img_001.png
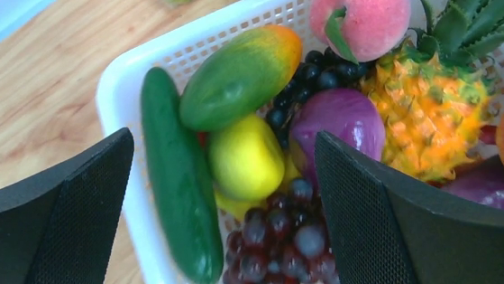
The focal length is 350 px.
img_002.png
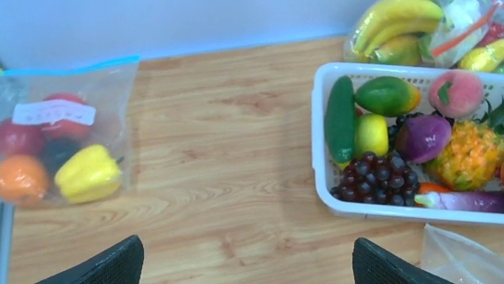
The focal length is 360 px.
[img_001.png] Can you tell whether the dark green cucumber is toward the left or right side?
Left
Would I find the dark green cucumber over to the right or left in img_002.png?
Right
